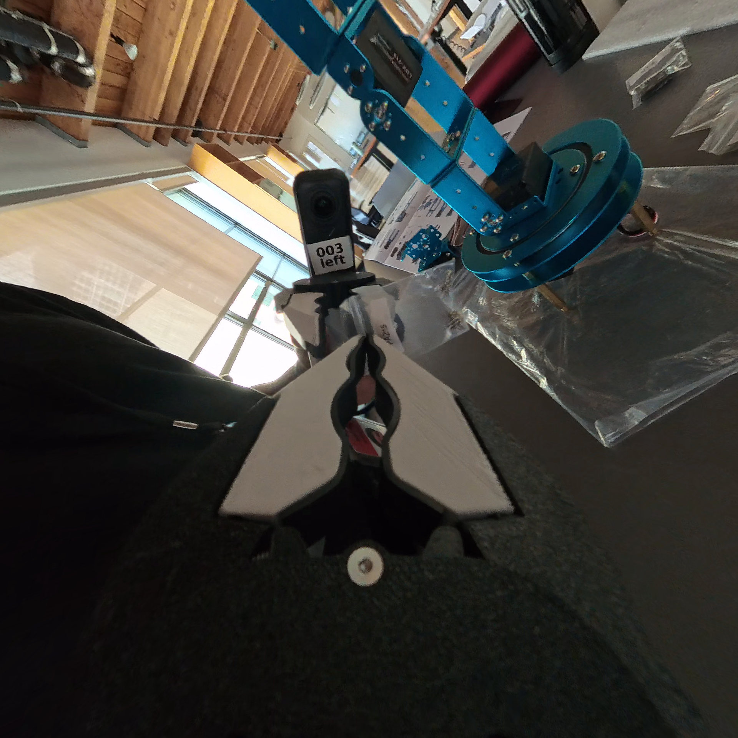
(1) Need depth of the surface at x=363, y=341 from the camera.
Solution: ~0.127 m
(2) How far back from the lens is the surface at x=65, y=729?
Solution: ~0.038 m
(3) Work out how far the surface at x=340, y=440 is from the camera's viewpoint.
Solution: ~0.081 m
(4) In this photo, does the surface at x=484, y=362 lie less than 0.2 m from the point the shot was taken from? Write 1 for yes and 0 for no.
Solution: 0
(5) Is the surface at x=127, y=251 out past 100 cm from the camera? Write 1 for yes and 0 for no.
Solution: 1
